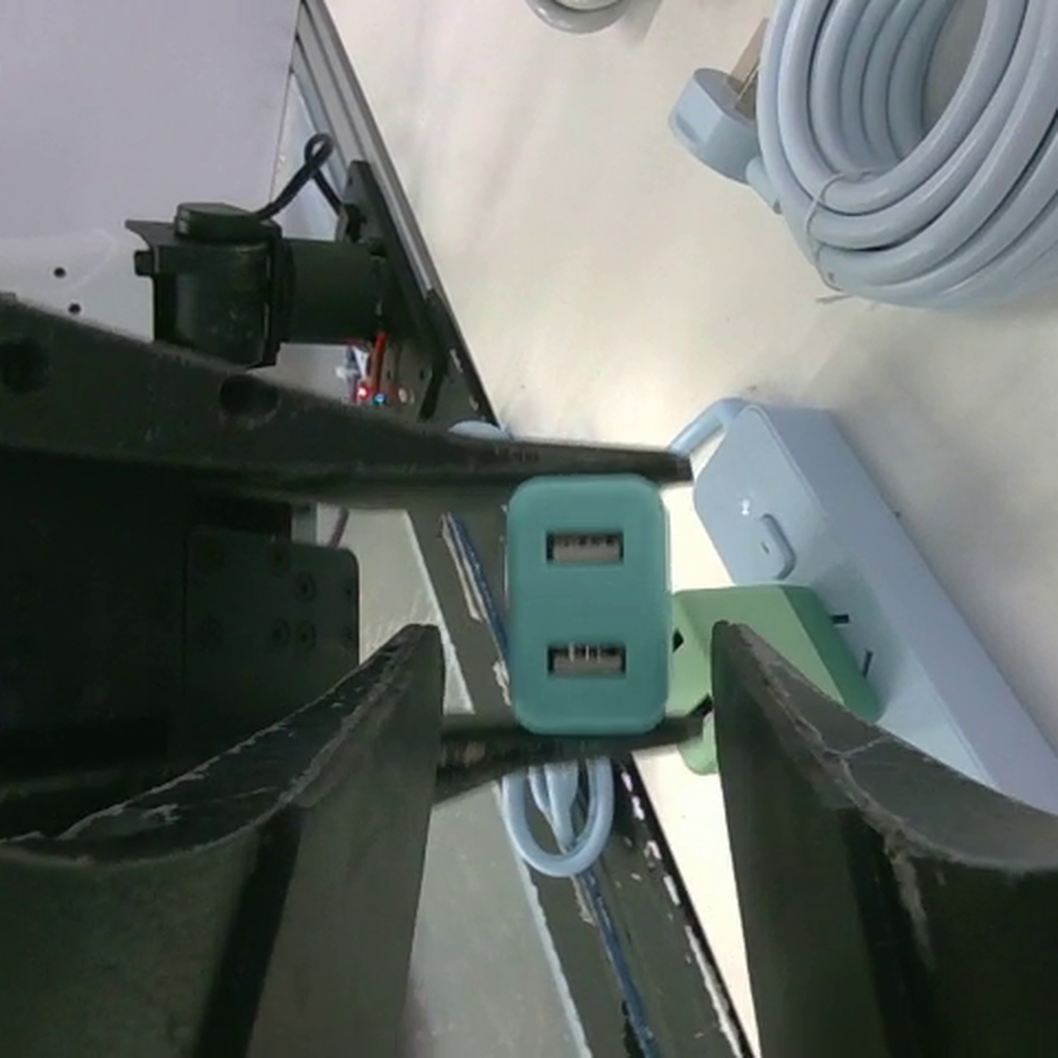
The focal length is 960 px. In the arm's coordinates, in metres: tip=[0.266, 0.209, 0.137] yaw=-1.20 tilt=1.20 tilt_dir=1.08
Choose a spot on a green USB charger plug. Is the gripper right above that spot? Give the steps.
Green USB charger plug: pixel (779, 611)
Spot straight below the gripper: (575, 639)
Error right in the picture ≈ -0.046 m (measured parallel to the ground, though from here the point appears right of the landing spot)
Error up in the picture ≈ -0.012 m (measured parallel to the ground, though from here the point appears above the landing spot)
Picture right, in the arm's axes = (cos(yaw), sin(yaw)) = (cos(-1.20), sin(-1.20)) = (0.362, -0.932)
Picture up, in the arm's axes = (-sin(yaw), cos(yaw)) = (0.932, 0.362)
Move = error right × picture right + error up × picture up = -0.046 × (0.362, -0.932) + (-0.012) × (0.932, 0.362) = (-0.028, 0.039) m
New position = tip + move = (0.266, 0.209) + (-0.028, 0.039) = (0.238, 0.248) m
Distance to move = √((-0.028)² + 0.039²) = 0.048 m
Lined up (within 0.02 m)? 0.048 ≥ 0.02, so no
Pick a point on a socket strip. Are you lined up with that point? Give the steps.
Socket strip: pixel (792, 508)
Spot straight below the gripper: (575, 639)
Error right in the picture ≈ -0.063 m (measured parallel to the ground, though from here the point appears right of the landing spot)
Error up in the picture ≈ 0.013 m
Picture right, in the arm's axes = (cos(yaw), sin(yaw)) = (cos(-1.20), sin(-1.20)) = (0.362, -0.932)
Picture up, in the arm's axes = (-sin(yaw), cos(yaw)) = (0.932, 0.362)
Move = error right × picture right + error up × picture up = -0.063 × (0.362, -0.932) + 0.013 × (0.932, 0.362) = (-0.011, 0.063) m
New position = tip + move = (0.266, 0.209) + (-0.011, 0.063) = (0.255, 0.272) m
Distance to move = √((-0.011)² + 0.063²) = 0.064 m
Lined up (within 0.02 m)? 0.064 ≥ 0.02, so no
